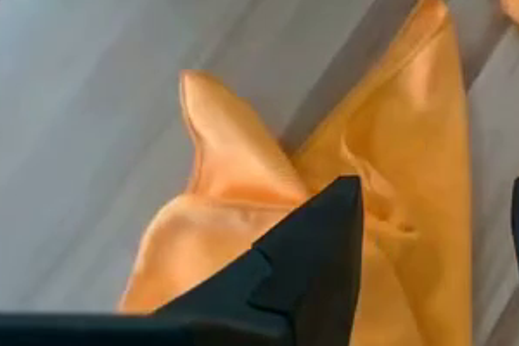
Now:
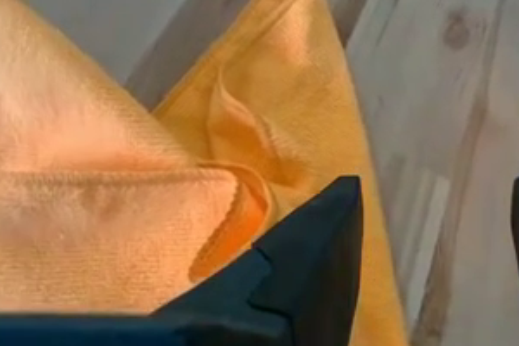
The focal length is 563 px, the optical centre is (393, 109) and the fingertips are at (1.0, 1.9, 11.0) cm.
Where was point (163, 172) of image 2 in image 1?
[288, 203]
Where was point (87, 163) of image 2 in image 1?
[244, 194]
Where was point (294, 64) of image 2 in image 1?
[416, 107]
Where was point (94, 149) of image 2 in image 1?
[249, 184]
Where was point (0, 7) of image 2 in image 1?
[200, 87]
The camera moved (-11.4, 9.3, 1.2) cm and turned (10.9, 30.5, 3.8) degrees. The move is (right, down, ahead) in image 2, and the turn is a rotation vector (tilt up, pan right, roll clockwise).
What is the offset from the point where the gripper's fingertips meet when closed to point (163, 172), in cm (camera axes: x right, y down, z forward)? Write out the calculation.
Match in image 1: (288, 203)
Lens distortion: small
Without the rotation = (288, 203) rotated by (-10.9, -30.5, -3.8) degrees = (-106, 392)
Shift in x = -106 - 163 = -269 px
Pixels from centre = -106 - 393 = -499 px
Depth = (focal length · move right - pixels from centre · move ahead) / shift = (563 · (-11.4) - (-499) · 1.2) / (-269) = (-6418.2 - (-598.8)) / (-269) = -5819.4 / (-269) = 21.6 cm
Right of the camera = (x - centre x) · depth / focal length = (163 - 393) · 21.6 / 563 = -8.8 cm
Down from the camera = (y - centre y) · depth / focal length = (172 - 109) · 21.6 / 563 = 2.4 cm
From the fingertips = (right, down, depth) - fingertips = (-8.8, 2.4, 21.6) - (1.0, 1.9, 11.0) = (-9.8, 0.5, 10.6) cm
Between the fingers? no
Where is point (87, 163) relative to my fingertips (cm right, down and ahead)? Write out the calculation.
Match in image 1: (244, 194)
Lens distortion: small
Without the rotation = (244, 194) rotated by (-10.9, -30.5, -3.8) degrees = (-189, 396)
Shift in x = -189 - 87 = -276 px
Pixels from centre = -189 - 393 = -582 px
Depth = (focal length · move right - pixels from centre · move ahead) / shift = (563 · (-11.4) - (-582) · 1.2) / (-276) = (-6418.2 - (-698.4)) / (-276) = -5719.8 / (-276) = 20.7 cm
Right of the camera = (x - centre x) · depth / focal length = (87 - 393) · 20.7 / 563 = -11.3 cm
Down from the camera = (y - centre y) · depth / focal length = (163 - 109) · 20.7 / 563 = 2.0 cm
From the fingertips = (right, down, depth) - fingertips = (-11.3, 2.0, 20.7) - (1.0, 1.9, 11.0) = (-12.3, 0.1, 9.7) cm
Between the fingers? no
